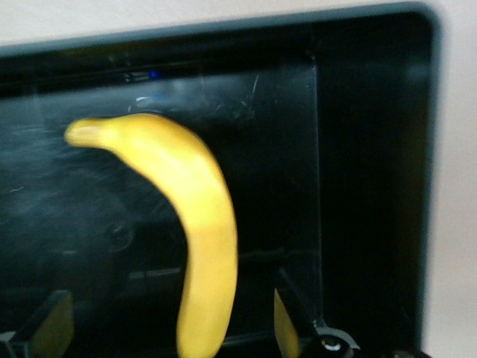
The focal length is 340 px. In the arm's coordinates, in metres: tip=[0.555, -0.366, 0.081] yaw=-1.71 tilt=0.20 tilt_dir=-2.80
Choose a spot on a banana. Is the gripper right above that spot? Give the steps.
Banana: at (194, 217)
Where the gripper would land: (171, 223)
Error right in the picture ≈ 0.014 m
Error up in the picture ≈ 0.020 m
Picture right, in the arm's axes = (cos(yaw), sin(yaw)) = (cos(-1.71), sin(-1.71)) = (-0.139, -0.990)
Picture up, in the arm's axes = (-sin(yaw), cos(yaw)) = (0.990, -0.139)
Move = error right × picture right + error up × picture up = 0.014 × (-0.139, -0.990) + 0.020 × (0.990, -0.139) = (0.018, -0.017) m
New position = tip + move = (0.555, -0.366) + (0.018, -0.017) = (0.573, -0.383) m
Distance to move = √(0.018² + (-0.017)²) = 0.025 m
Lined up (within 0.02 m)? 0.025 ≥ 0.02, so no
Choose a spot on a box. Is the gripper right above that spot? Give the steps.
Box: at (371, 173)
Where the gripper would land: (171, 223)
Error right in the picture ≈ 0.112 m
Error up in the picture ≈ 0.048 m
Picture right, in the arm's axes = (cos(yaw), sin(yaw)) = (cos(-1.71), sin(-1.71)) = (-0.139, -0.990)
Picture up, in the arm's axes = (-sin(yaw), cos(yaw)) = (0.990, -0.139)
Move = error right × picture right + error up × picture up = 0.112 × (-0.139, -0.990) + 0.048 × (0.990, -0.139) = (0.032, -0.118) m
New position = tip + move = (0.555, -0.366) + (0.032, -0.118) = (0.587, -0.484) m
Distance to move = √(0.032² + (-0.118)²) = 0.122 m
Lined up (within 0.02 m)? 0.122 ≥ 0.02, so no
